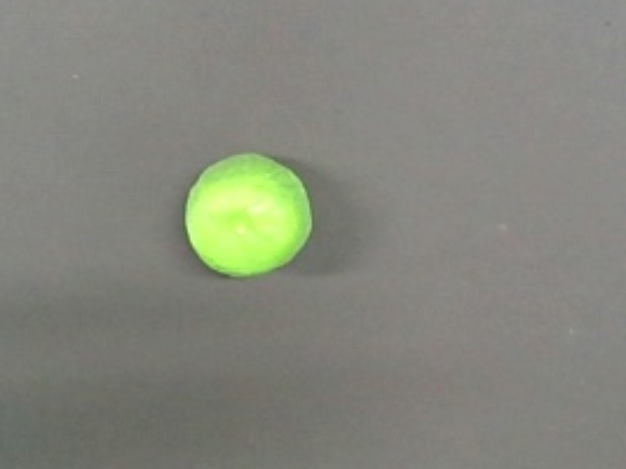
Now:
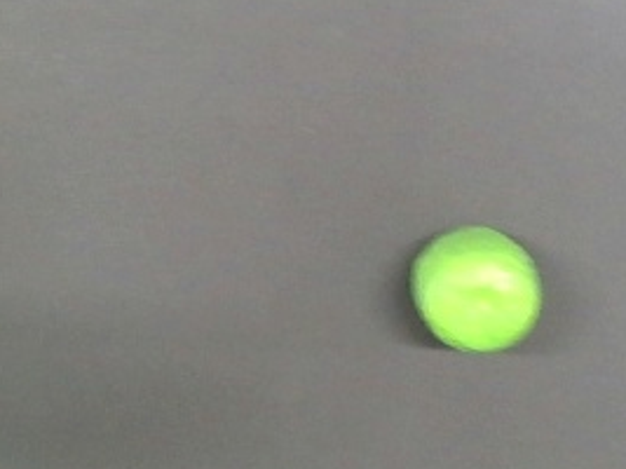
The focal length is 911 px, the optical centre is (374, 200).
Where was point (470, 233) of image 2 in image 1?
[232, 160]
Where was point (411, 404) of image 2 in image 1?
[216, 337]
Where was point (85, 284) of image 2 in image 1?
out of view
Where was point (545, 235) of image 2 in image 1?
[323, 157]
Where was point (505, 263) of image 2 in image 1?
[260, 188]
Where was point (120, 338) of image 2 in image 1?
out of view
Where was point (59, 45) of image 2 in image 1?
out of view
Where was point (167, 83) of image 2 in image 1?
out of view
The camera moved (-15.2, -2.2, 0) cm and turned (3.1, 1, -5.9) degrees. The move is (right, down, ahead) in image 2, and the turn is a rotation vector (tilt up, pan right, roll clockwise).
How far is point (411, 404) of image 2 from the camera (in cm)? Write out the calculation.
Match in image 1: (216, 337)
Lens distortion: small
Corrected for the turn = (216, 337) rotated by (-3.1, -1, 5.9) degrees = (182, 370)
Disparity in x = 182 - 411 = -229 px
Pixels from centre = 182 - 374 = -192 px
Depth = (focal length * move right - pixels from centre * move ahead) / disparity = (911 * (-15.2) - (-192) * 0) / (-229) = (-13847.2 - 0) / (-229) = -13847.2 / (-229) = 60.5 cm
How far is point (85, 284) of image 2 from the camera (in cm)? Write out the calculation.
Match in image 1: out of view, so can't triangulate
Estimated depth: about 59.3 cm
